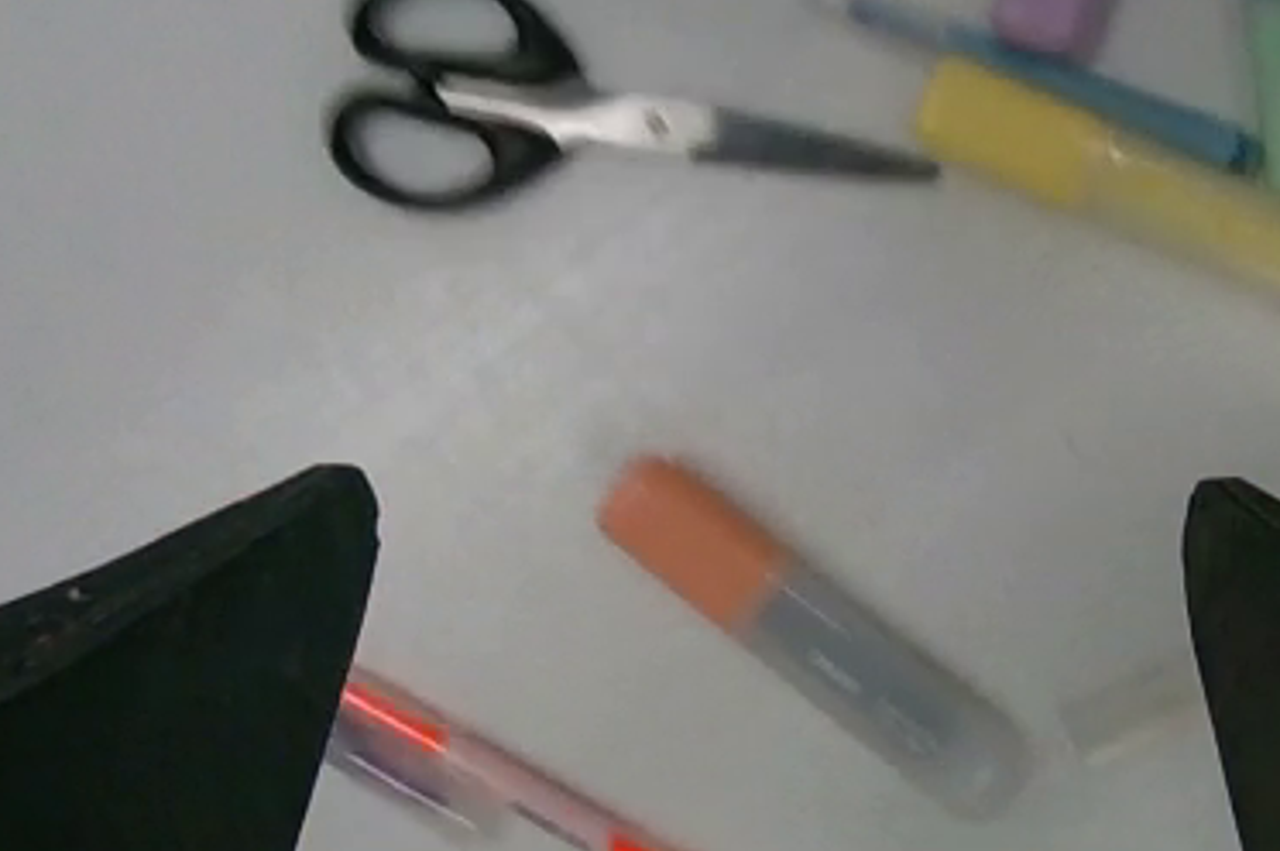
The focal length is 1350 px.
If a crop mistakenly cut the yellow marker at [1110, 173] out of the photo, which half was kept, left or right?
left
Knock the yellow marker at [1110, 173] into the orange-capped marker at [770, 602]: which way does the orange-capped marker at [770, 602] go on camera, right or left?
left
